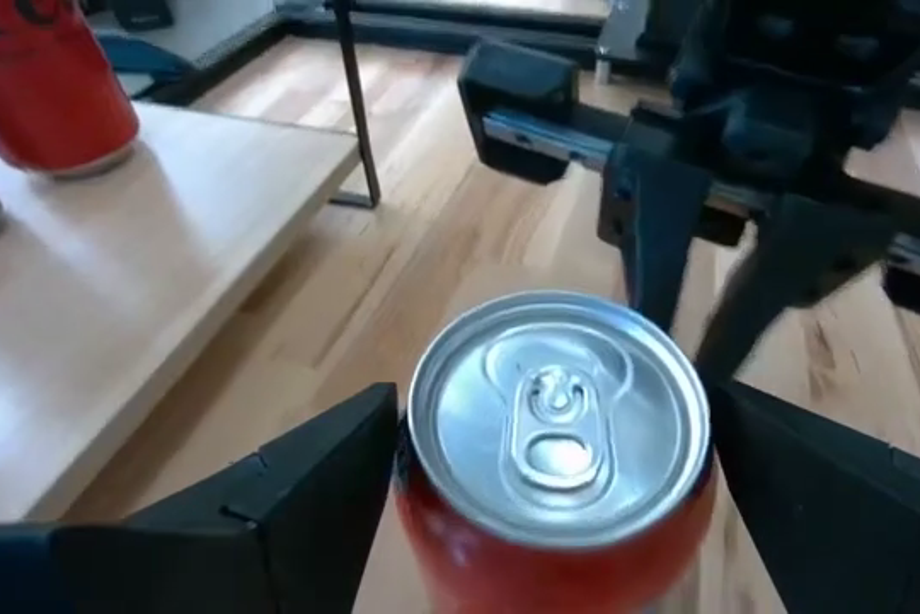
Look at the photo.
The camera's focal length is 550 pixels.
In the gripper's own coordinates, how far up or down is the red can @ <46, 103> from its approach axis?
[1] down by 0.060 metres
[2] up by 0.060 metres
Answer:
2
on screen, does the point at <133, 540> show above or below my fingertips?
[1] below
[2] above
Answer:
1
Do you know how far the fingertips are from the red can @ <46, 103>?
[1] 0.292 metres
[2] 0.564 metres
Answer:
1
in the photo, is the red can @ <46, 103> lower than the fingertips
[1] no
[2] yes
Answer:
1
